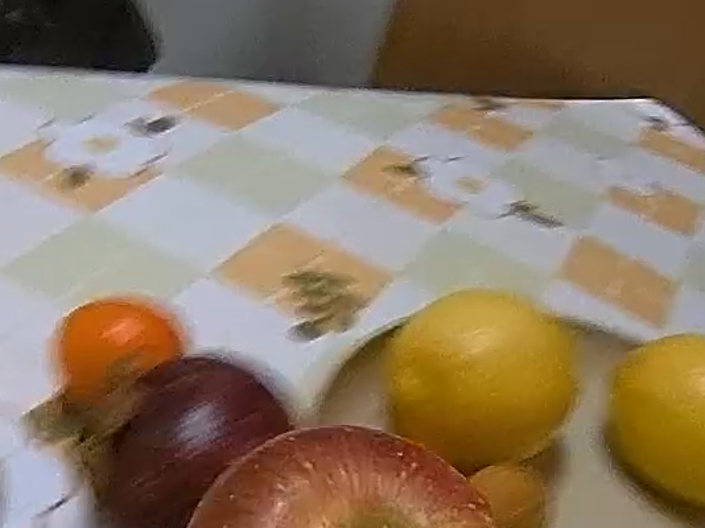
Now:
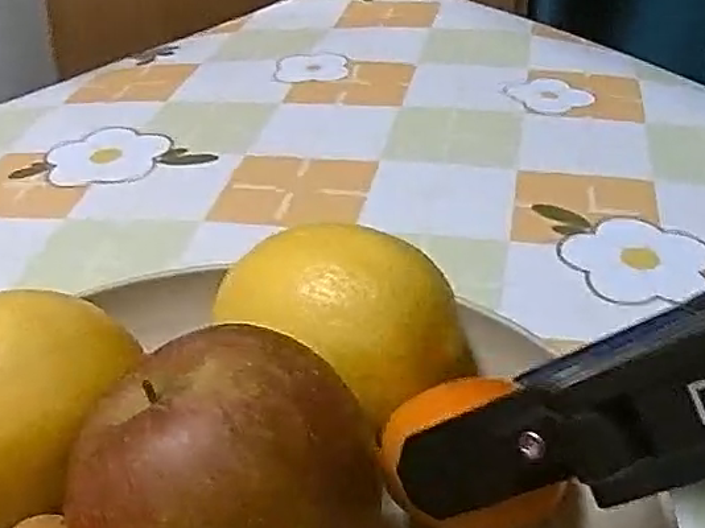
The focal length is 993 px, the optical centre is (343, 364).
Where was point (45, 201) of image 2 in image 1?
[422, 203]
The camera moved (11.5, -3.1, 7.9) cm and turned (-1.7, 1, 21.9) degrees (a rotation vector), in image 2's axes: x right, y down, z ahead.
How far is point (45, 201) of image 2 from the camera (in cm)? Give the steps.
In image 1: (422, 203)
Lens distortion: too large to triangulate
Estimated depth ≈ 37.9 cm
